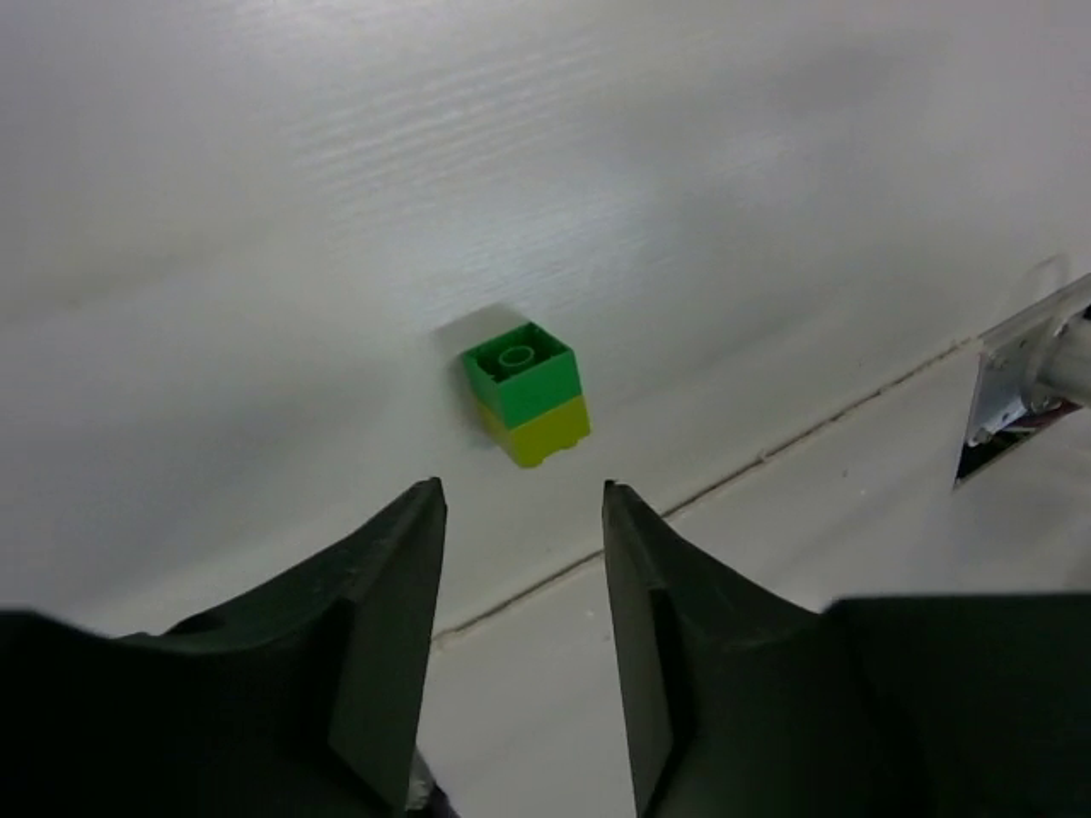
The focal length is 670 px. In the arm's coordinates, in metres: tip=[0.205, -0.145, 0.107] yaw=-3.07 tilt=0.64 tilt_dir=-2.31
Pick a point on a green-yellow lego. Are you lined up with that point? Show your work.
Green-yellow lego: pixel (524, 375)
Where the gripper would land if lowered vertically: (386, 350)
Error right in the image ≈ 0.039 m
Error up in the image ≈ -0.007 m
Image right, in the arm's axes = (cos(yaw), sin(yaw)) = (cos(-3.07), sin(-3.07)) = (-0.997, -0.072)
Image up, in the arm's axes = (-sin(yaw), cos(yaw)) = (0.072, -0.997)
Move = error right × image right + error up × image up = 0.039 × (-0.997, -0.072) + (-0.007) × (0.072, -0.997) = (-0.039, 0.004) m
Target = tip + move = (0.205, -0.145) + (-0.039, 0.004) = (0.166, -0.141) m
Distance to move = √((-0.039)² + 0.004²) = 0.039 m
Lined up (within 0.02 m)? 0.039 ≥ 0.02, so no
